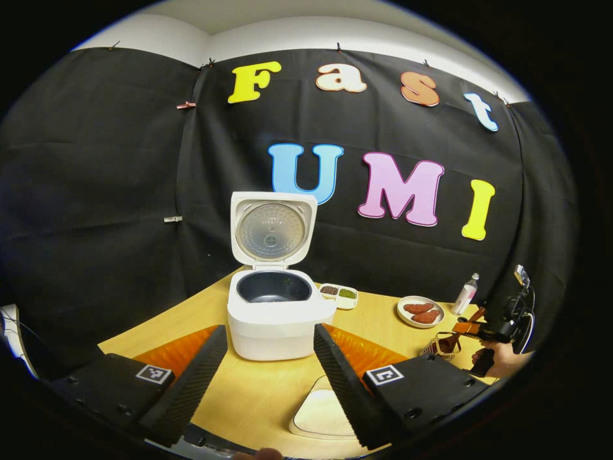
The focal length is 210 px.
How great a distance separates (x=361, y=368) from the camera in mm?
83

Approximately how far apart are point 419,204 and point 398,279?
374mm

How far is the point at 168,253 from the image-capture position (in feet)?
2.914

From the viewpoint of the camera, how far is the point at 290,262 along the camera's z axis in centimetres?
63.9

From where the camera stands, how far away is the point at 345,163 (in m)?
0.783

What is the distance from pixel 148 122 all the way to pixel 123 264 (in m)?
0.777

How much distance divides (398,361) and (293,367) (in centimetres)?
41.9

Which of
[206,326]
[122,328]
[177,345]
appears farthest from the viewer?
[122,328]

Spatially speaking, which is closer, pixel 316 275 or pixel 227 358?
pixel 227 358

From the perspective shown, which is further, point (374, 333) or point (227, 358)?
point (374, 333)

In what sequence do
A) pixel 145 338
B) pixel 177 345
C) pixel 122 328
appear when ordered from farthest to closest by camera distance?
1. pixel 122 328
2. pixel 145 338
3. pixel 177 345

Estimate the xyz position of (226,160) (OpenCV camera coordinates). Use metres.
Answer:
(-0.360, -0.371, 0.845)

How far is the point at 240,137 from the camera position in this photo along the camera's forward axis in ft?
2.668

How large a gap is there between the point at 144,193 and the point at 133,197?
6.2cm

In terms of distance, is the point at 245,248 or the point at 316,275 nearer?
the point at 245,248

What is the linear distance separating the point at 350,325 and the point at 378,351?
550mm

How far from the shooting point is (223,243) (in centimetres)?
95.2

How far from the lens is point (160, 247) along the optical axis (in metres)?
0.840

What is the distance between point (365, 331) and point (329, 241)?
1.434 ft

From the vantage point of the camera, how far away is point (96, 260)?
501mm

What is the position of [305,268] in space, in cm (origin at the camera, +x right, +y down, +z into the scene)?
(-0.1, 19.4, 89.1)

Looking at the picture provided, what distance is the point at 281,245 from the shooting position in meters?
0.615

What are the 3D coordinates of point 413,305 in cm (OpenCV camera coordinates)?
(44.2, 32.8, 68.8)
